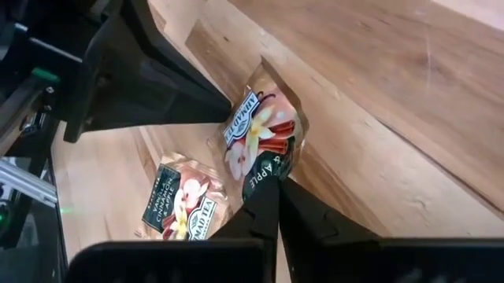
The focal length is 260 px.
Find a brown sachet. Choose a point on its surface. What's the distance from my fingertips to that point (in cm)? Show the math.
Where the fingertips would meet: at (281, 184), depth ≈ 10.9 cm
Brown sachet: at (256, 144), depth ≈ 13.1 cm
Ahead = object depth - fingertip depth = 13.1 - 10.9 = 2.2 cm
Right of the fingertips ≈ -1.1 cm
Down from the fingertips ≈ -1.7 cm
Distance = sqrt(ahead^2 + right^2 + down^2) = sqrt(2.2^2 + (-1.1)^2 + (-1.7)^2) = 3.0 cm
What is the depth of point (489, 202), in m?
0.078
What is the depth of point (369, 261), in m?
0.038
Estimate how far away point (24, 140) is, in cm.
39.7
